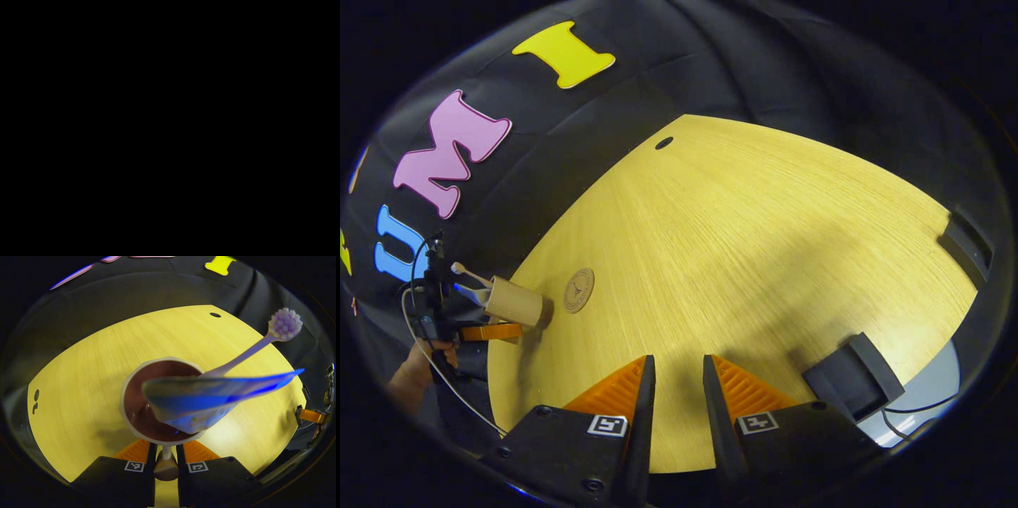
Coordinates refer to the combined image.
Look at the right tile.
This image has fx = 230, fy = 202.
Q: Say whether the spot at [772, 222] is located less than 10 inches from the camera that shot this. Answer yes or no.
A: Yes.
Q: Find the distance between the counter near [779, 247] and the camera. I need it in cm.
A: Roughly 19.2 centimetres.
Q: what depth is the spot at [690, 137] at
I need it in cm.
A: Roughly 43.7 centimetres.
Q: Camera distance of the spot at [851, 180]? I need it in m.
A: Roughly 0.169 metres.
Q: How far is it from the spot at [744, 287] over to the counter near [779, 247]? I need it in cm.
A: Roughly 5.2 centimetres.
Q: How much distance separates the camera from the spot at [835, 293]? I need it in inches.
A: Roughly 5.5 inches.
